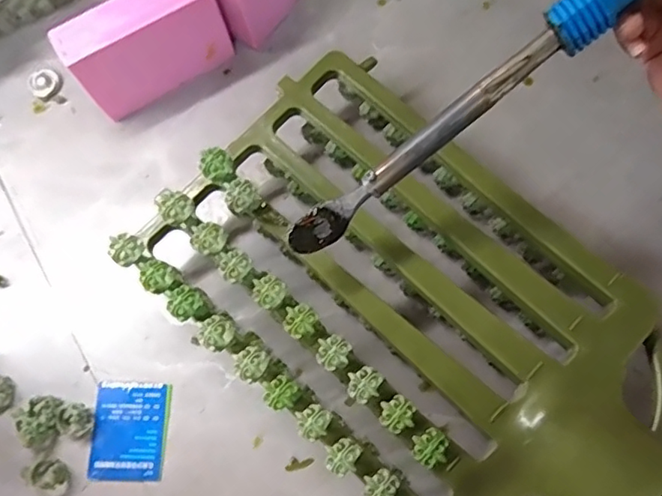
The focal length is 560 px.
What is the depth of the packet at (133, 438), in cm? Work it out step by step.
Opposite edges: (129, 383), (129, 482)
Real span ~ 6.6 cm
Span in pixels = 482 - 383 = 99 px
Distance from the camera = focal length * real span / span in pixels = 560 * 6.6 / 99 = 37.3 cm
